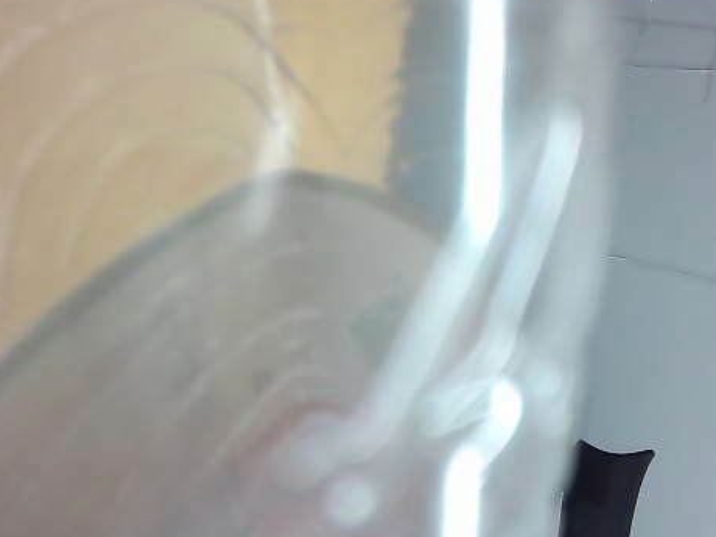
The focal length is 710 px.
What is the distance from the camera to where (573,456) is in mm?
1484

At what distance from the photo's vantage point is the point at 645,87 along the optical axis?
5.128 feet

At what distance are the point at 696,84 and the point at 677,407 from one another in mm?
740

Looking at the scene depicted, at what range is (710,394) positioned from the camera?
5.375 ft

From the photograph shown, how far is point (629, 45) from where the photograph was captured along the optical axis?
5.109 ft

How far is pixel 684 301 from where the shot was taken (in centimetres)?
162.2

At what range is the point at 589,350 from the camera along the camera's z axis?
67.30 inches

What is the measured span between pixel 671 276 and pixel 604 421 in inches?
15.29

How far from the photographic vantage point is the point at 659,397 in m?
1.677

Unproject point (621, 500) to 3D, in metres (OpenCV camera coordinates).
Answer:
(0.540, 0.475, 1.458)

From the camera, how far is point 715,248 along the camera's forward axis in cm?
158.0

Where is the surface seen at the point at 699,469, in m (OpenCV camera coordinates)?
(0.807, 0.474, 1.675)

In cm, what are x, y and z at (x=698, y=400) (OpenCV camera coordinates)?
(79.3, 30.8, 165.0)

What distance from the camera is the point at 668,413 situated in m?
1.676

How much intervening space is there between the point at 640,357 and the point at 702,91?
621 mm
